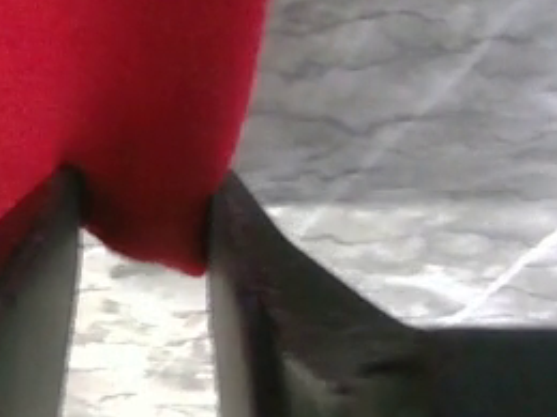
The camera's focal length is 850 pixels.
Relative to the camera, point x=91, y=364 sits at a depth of 19 cm.
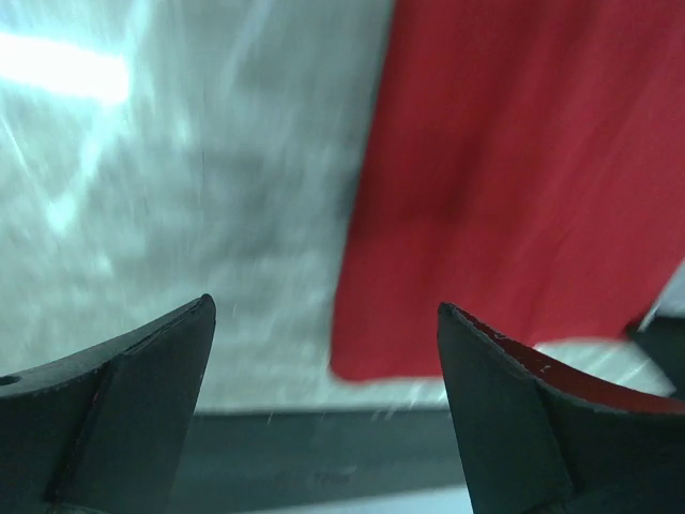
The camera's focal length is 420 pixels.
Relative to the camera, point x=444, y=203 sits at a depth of 19 cm.
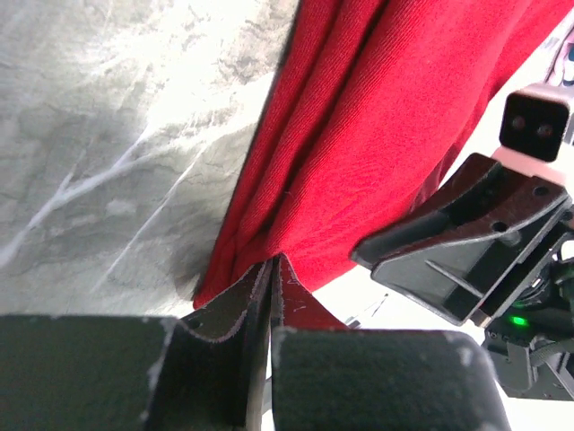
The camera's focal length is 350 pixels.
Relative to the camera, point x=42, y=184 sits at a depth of 7 cm.
